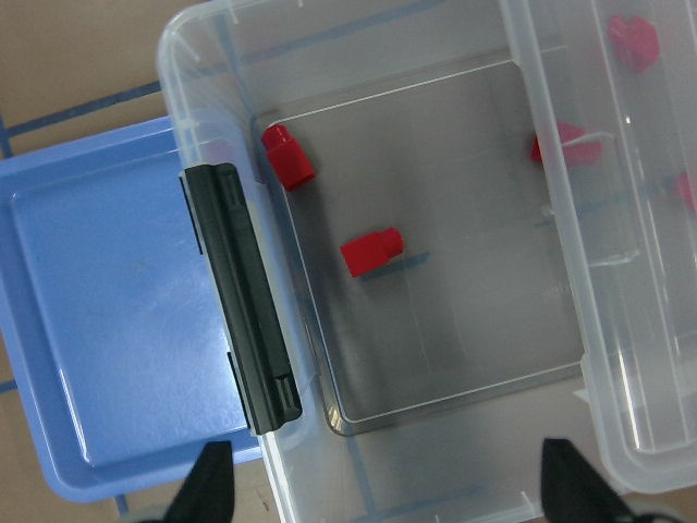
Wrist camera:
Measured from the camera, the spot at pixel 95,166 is 19.1 inches away.
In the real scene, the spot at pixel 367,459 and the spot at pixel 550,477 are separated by 15.5 inches, point to point.
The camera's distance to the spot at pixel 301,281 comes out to 19.5 inches.
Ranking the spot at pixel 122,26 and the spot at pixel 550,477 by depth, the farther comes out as the spot at pixel 122,26.
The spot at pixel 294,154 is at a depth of 18.1 inches.
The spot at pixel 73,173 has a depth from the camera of 19.1 inches.
